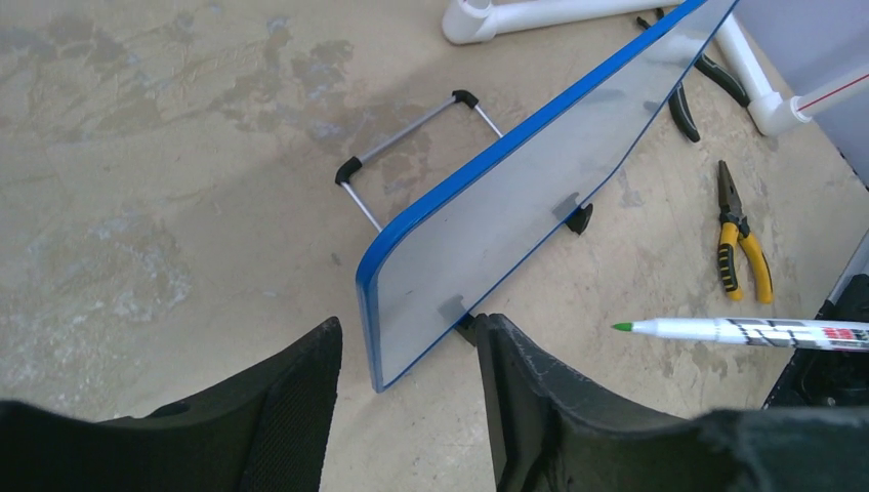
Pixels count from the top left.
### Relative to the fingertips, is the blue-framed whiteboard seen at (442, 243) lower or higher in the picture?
In the picture, the blue-framed whiteboard seen at (442, 243) appears higher than the fingertips.

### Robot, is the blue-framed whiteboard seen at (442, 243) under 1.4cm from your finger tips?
No.

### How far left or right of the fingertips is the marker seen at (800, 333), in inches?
I'd say 5.3in to the right.

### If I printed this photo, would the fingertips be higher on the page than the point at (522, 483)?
Yes.

